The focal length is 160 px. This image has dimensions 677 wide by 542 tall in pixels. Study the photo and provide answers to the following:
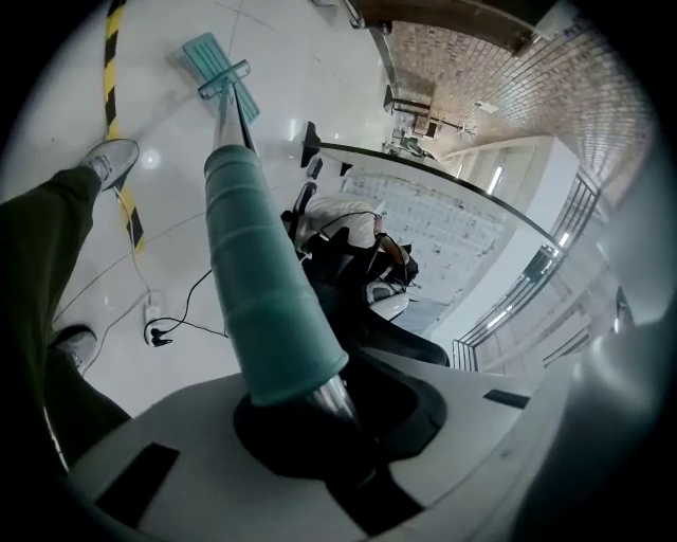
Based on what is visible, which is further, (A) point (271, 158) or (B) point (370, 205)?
(B) point (370, 205)

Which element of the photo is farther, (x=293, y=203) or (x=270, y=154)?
(x=293, y=203)

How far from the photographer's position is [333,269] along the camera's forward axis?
0.71 m

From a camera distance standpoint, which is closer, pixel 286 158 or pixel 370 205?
pixel 286 158

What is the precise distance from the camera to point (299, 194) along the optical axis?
1.01 metres

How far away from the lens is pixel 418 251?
1.86 metres

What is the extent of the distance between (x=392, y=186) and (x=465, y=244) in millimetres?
1140

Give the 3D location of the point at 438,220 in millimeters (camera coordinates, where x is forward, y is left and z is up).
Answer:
(1618, -1137, 591)

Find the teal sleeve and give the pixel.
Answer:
[260,276]

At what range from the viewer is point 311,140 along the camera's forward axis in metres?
0.79

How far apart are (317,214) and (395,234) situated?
1144mm

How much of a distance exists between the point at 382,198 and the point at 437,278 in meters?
1.30

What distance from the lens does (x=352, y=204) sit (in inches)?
40.68

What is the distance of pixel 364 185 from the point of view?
164.6 centimetres

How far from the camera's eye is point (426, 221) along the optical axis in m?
1.66

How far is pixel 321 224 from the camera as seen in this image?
3.542ft

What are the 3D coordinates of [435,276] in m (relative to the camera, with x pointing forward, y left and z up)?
(1.975, -1.298, -0.065)

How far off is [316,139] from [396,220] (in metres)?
1.26
